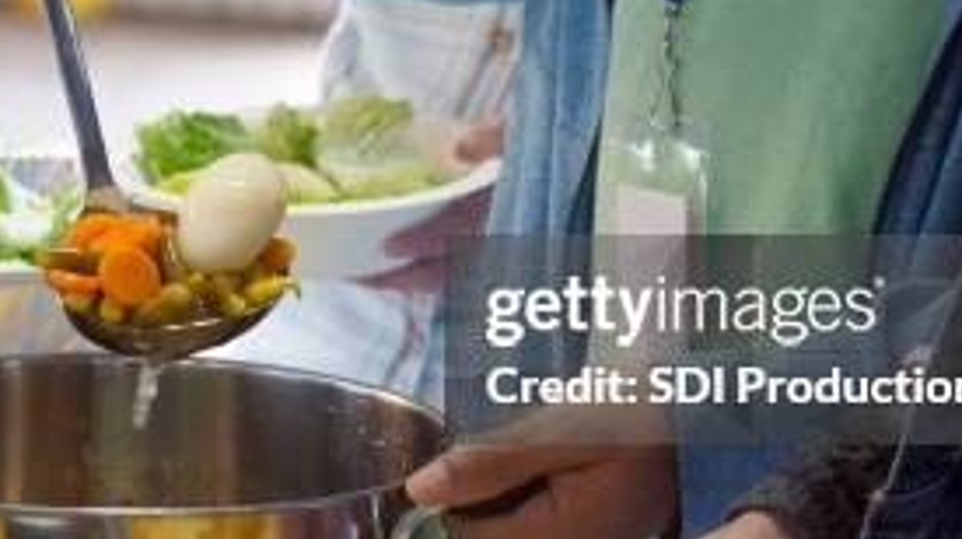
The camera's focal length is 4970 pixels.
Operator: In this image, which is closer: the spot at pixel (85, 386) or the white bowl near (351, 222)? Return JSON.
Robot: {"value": "spot at pixel (85, 386)"}
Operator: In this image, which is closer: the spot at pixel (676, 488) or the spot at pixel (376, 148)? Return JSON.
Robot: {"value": "spot at pixel (676, 488)"}
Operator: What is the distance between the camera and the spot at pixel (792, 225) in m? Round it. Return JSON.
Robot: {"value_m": 1.8}
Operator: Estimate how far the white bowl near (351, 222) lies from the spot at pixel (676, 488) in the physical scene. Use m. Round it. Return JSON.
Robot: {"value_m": 0.5}
